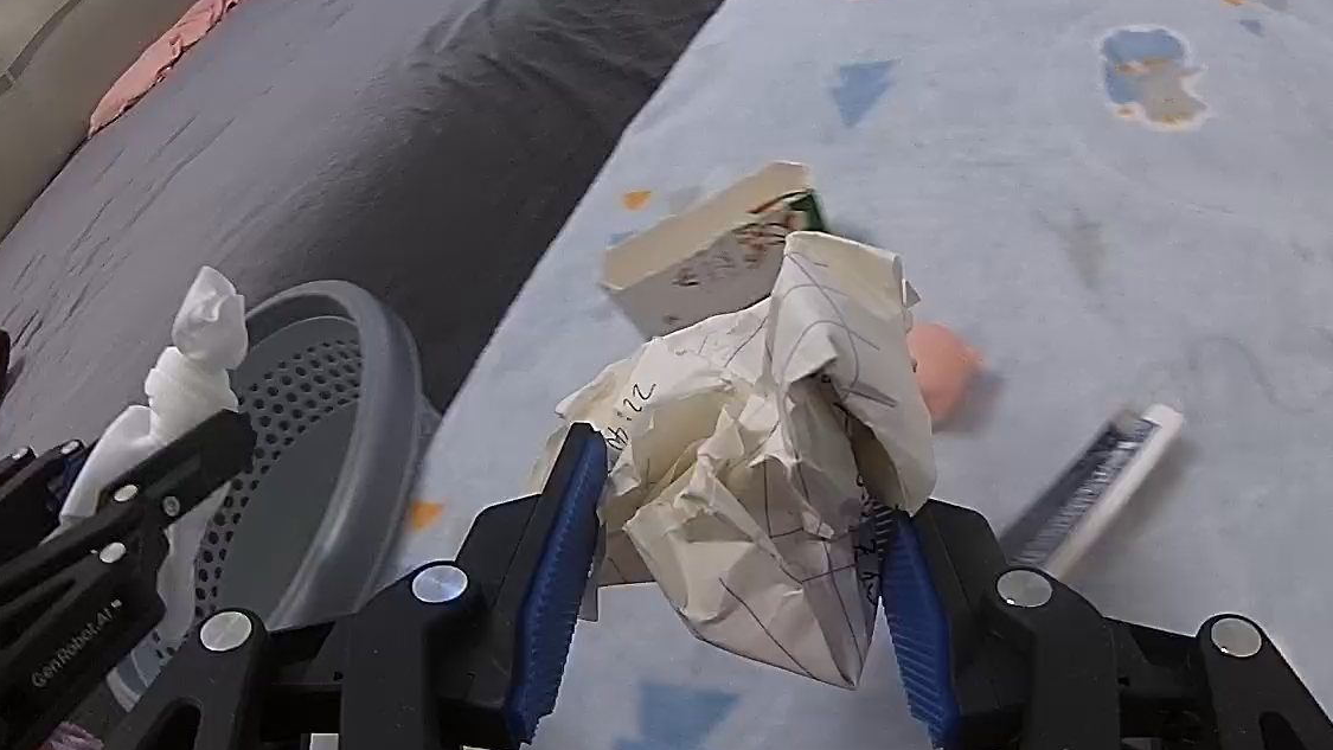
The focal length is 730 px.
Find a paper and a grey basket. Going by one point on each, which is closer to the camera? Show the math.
Paper: at (769, 437), depth ≈ 11.0 cm
Grey basket: at (275, 512), depth ≈ 42.1 cm
Compare the depths: 11.0 < 42.1
Answer: paper
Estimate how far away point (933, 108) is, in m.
0.328
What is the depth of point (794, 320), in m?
0.108
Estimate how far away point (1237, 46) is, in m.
0.290
